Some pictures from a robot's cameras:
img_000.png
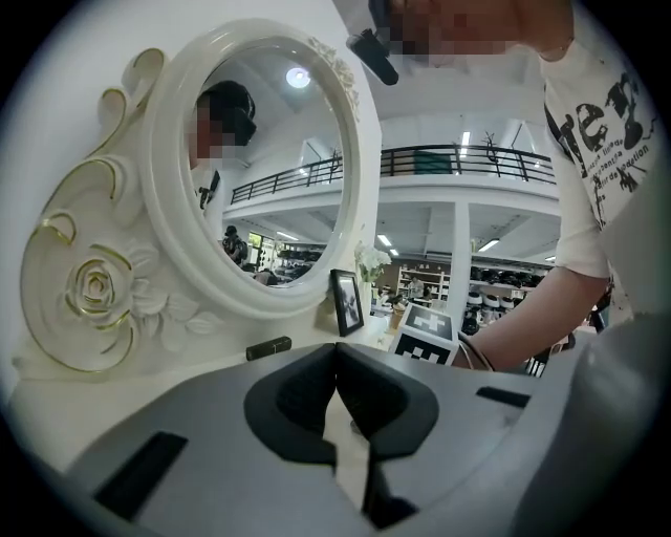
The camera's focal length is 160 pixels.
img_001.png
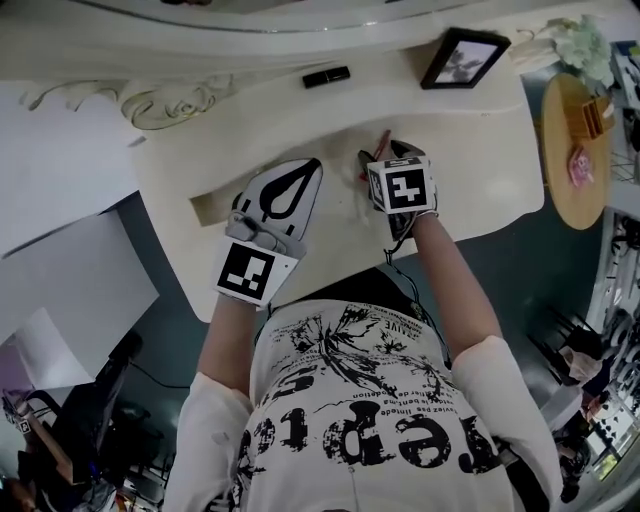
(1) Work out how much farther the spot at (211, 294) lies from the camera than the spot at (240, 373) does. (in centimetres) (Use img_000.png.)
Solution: 9.2 cm.
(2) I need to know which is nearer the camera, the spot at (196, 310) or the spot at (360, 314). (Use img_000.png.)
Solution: The spot at (196, 310).
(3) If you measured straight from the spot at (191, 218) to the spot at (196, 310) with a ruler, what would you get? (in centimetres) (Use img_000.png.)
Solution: 10.4 cm.
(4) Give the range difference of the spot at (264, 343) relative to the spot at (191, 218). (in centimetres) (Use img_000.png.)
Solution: 8.9 cm.
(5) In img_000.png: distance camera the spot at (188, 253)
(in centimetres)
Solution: 12.7 cm.
